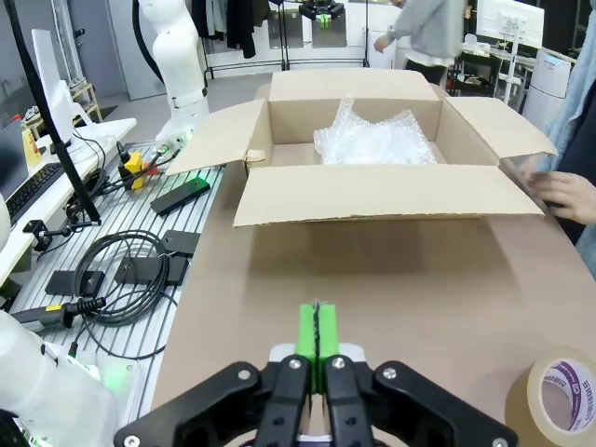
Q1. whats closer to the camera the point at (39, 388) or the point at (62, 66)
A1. The point at (39, 388).

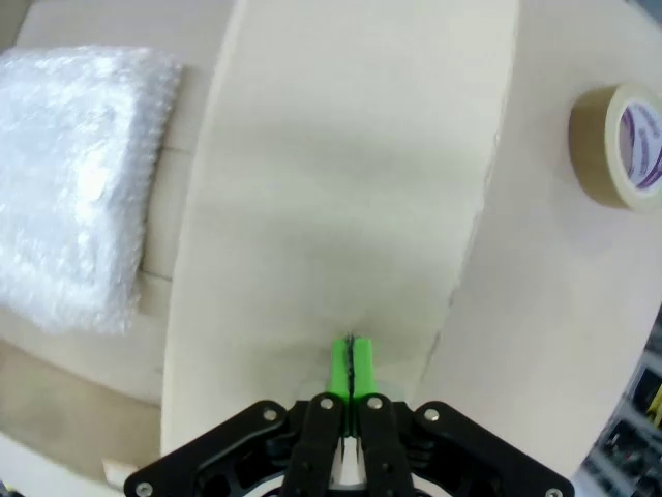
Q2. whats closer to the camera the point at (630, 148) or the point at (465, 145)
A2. The point at (465, 145).

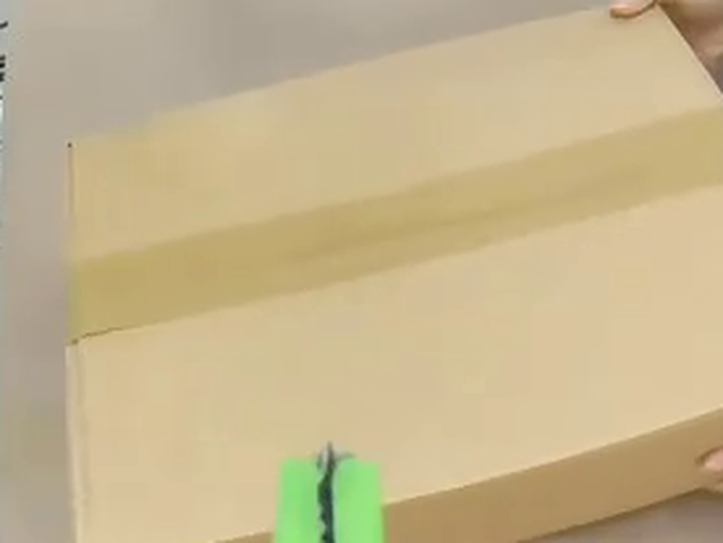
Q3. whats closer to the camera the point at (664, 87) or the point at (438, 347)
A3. The point at (438, 347).

